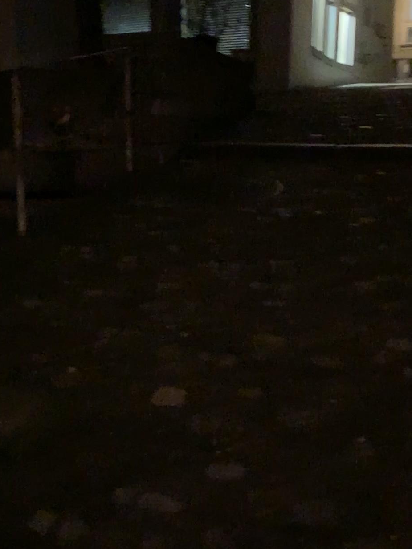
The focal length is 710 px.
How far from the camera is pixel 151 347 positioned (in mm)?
2387

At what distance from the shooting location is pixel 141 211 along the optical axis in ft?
12.4

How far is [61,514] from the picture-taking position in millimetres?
1695

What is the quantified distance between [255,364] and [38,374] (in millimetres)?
688

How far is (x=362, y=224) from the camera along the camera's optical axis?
11.5 feet

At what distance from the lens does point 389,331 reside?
2.48 m

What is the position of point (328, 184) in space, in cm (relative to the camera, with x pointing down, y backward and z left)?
(-53, -416, -72)

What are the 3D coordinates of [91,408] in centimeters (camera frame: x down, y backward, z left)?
(39, -208, 33)

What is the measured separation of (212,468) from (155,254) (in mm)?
1463

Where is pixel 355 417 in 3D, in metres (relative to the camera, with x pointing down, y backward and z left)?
(0.41, -2.02, -0.42)

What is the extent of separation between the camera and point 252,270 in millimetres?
2958

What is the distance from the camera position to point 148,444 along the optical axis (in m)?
1.93

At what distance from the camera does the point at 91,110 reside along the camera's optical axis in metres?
4.91

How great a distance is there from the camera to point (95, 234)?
3.42m

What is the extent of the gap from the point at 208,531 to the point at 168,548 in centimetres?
10
